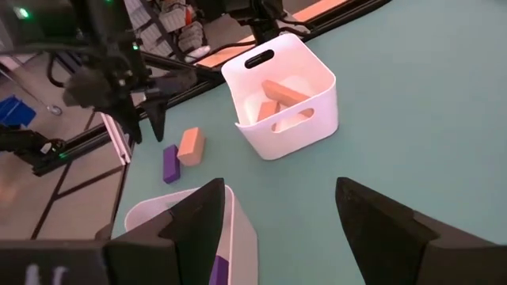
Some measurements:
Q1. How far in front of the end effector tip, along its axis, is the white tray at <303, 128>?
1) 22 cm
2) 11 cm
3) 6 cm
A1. 1) 22 cm

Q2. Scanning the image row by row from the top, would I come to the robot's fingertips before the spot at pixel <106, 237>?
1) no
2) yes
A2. 2) yes

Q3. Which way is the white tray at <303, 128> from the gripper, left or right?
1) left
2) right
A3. 2) right

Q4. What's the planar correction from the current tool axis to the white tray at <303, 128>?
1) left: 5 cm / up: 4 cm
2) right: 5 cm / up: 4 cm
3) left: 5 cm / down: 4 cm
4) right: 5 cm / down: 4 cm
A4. 4) right: 5 cm / down: 4 cm

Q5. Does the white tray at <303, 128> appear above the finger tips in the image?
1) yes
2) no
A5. 1) yes

